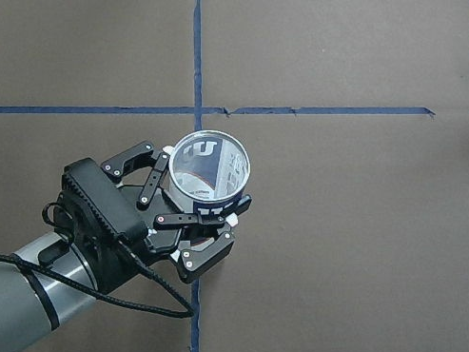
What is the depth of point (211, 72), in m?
0.92
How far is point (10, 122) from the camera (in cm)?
89.2
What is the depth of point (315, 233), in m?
0.84
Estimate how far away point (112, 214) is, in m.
0.52
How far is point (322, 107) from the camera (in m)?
0.90
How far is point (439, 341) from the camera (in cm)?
79.3
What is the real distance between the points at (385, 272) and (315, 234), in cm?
9.7
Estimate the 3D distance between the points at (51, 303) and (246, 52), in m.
0.51
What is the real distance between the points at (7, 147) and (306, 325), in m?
0.45
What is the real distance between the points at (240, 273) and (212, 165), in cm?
17.2
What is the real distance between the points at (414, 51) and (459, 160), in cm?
17.1
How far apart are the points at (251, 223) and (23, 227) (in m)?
0.29
